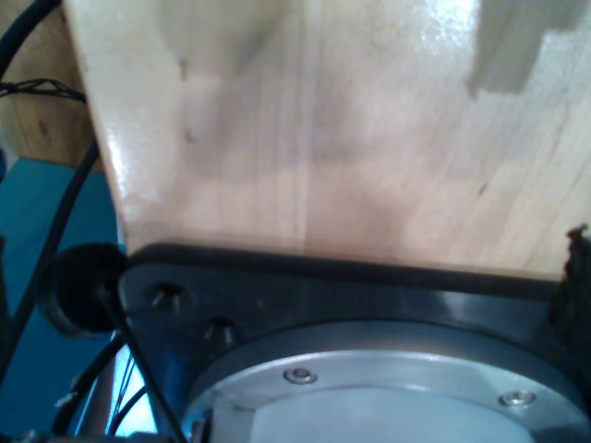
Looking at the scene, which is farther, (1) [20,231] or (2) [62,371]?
(1) [20,231]

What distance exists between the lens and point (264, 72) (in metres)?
0.100

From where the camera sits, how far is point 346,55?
0.316 feet

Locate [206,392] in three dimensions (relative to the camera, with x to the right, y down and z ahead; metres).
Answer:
(-0.023, 0.044, 0.148)

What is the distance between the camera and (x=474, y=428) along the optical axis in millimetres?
134

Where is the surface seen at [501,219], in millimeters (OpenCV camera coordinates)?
(44, -1, 119)

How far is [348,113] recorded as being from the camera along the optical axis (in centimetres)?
10.4

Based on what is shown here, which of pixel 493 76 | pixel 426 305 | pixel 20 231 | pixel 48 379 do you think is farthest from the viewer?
pixel 20 231

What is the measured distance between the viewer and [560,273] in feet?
0.422

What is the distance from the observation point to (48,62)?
3.643 ft

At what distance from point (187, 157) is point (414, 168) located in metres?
0.046

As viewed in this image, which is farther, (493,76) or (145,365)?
(145,365)

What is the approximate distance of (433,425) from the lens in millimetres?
131

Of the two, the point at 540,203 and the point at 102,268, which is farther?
the point at 102,268

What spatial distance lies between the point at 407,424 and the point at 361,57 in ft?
0.273

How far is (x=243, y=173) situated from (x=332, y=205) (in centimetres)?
2.0

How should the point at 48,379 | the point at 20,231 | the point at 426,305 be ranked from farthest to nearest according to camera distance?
1. the point at 20,231
2. the point at 48,379
3. the point at 426,305

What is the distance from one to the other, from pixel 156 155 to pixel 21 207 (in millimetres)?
1290

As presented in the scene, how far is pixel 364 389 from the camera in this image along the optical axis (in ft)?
0.450

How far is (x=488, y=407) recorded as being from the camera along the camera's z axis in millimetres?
141

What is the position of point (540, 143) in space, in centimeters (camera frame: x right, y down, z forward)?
(4.6, -1.5, 10.5)

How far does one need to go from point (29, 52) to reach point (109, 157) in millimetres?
1137

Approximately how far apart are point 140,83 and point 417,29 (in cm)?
5.0
